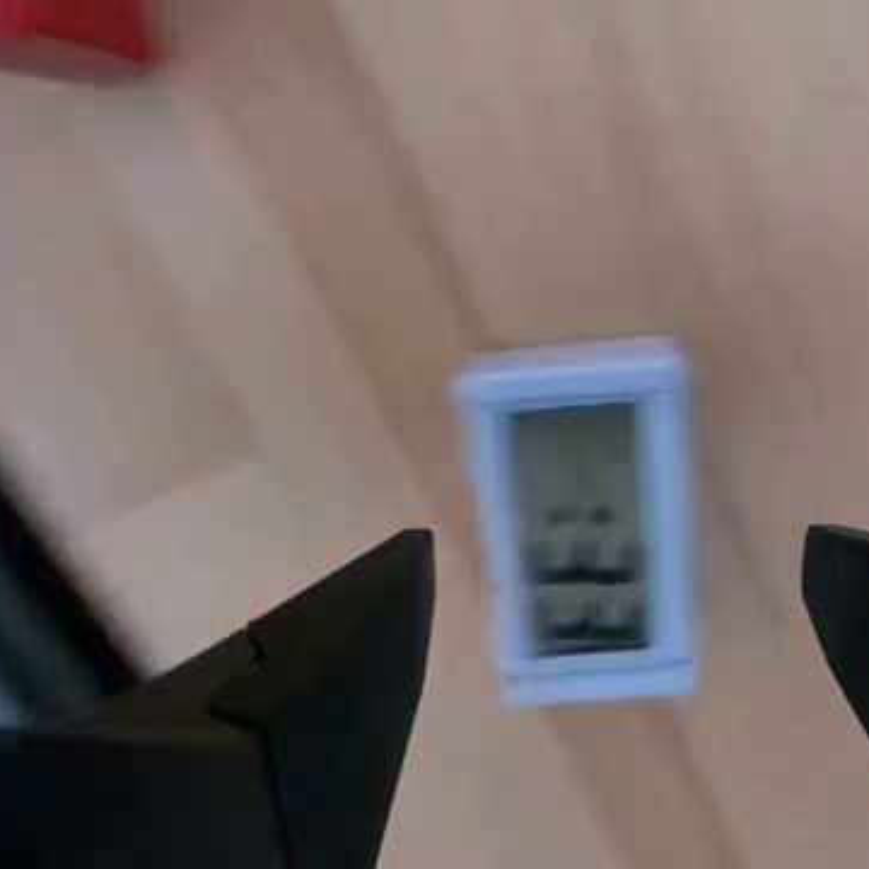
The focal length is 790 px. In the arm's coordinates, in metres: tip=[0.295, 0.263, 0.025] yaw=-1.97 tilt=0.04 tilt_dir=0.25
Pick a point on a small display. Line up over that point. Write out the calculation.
Small display: at (575, 442)
Going straight down, the gripper lands at: (621, 498)
Gap right in the picture ≈ -0.008 m
Gap up in the picture ≈ 0.010 m
Picture right, in the arm's axes = (cos(yaw), sin(yaw)) = (cos(-1.97), sin(-1.97)) = (-0.389, -0.921)
Picture up, in the arm's axes = (-sin(yaw), cos(yaw)) = (0.921, -0.389)
Move = gap right × picture right + gap up × picture up = -0.008 × (-0.389, -0.921) + 0.010 × (0.921, -0.389) = (0.012, 0.003) m
Target = tip + move = (0.295, 0.263) + (0.012, 0.003) = (0.307, 0.266) m
Length of the move = √(0.012² + 0.003²) = 0.012 m
Lined up before the move (within 0.02 m)? 0.012 < 0.02, so yes
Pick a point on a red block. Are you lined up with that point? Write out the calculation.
Red block: at (83, 39)
Going straight down, the gripper lands at: (621, 498)
Gap right in the picture ≈ -0.074 m
Gap up in the picture ≈ 0.068 m
Picture right, in the arm's axes = (cos(yaw), sin(yaw)) = (cos(-1.97), sin(-1.97)) = (-0.389, -0.921)
Picture up, in the arm's axes = (-sin(yaw), cos(yaw)) = (0.921, -0.389)
Move = gap right × picture right + gap up × picture up = -0.074 × (-0.389, -0.921) + 0.068 × (0.921, -0.389) = (0.091, 0.042) m
Target = tip + move = (0.295, 0.263) + (0.091, 0.042) = (0.386, 0.305) m
Length of the move = √(0.091² + 0.042²) = 0.100 m
Lined up (within 0.02 m)? 0.100 ≥ 0.02, so no
